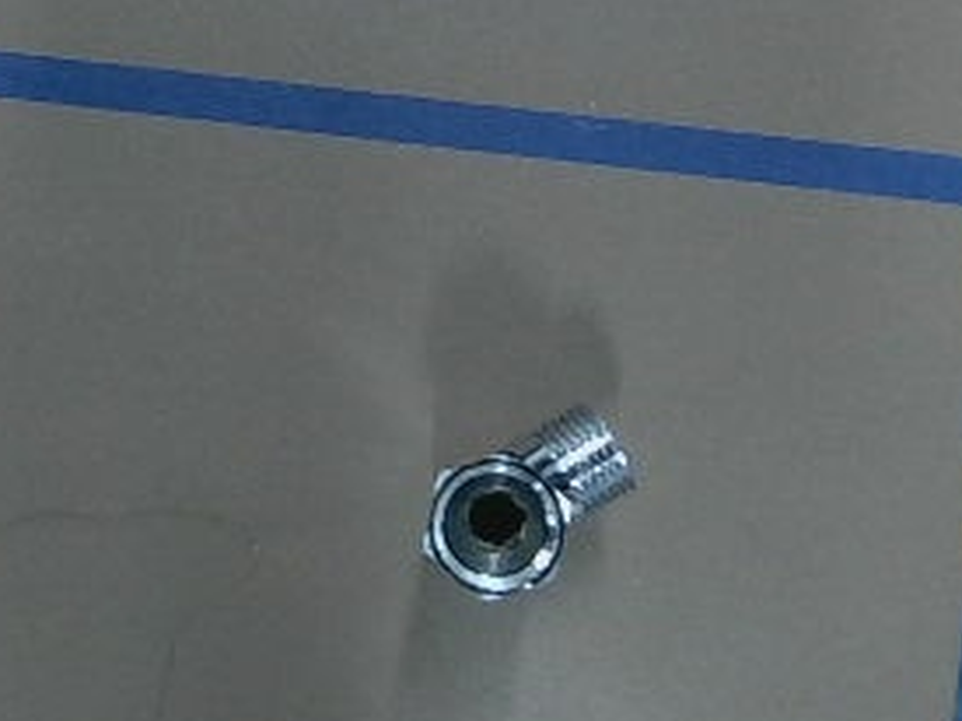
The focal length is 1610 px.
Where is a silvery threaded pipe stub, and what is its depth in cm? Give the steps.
Pixel: (501, 512)
Opposite edges: (501, 451), (555, 561)
Size in the image = sqrt((555 - 501)**2 + (561 - 451)**2) = 123 px
Real size ~ 2.1 cm
Distance = focal length * real size / size in the image = 1610 * 2.1 / 123 = 27.5 cm
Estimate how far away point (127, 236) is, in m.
0.348
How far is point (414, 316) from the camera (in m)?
0.343
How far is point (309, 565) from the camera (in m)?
0.344
